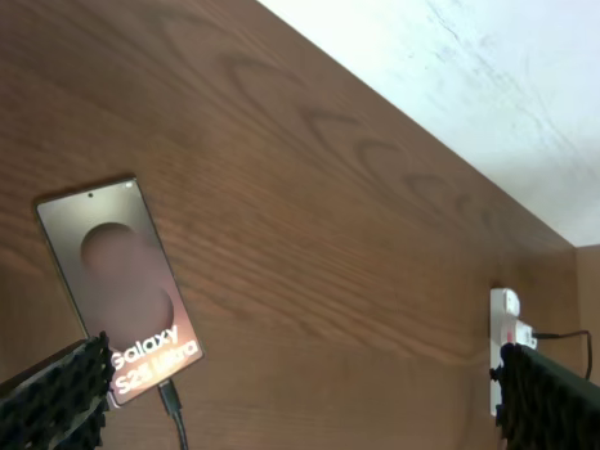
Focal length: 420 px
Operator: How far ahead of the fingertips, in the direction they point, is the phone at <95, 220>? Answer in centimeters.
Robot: 21.7
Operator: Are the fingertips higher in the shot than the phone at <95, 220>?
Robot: no
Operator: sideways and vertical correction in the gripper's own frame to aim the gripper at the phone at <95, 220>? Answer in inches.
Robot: left: 6.6, down: 2.7
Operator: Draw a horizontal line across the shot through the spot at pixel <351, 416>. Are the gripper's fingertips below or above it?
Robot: above
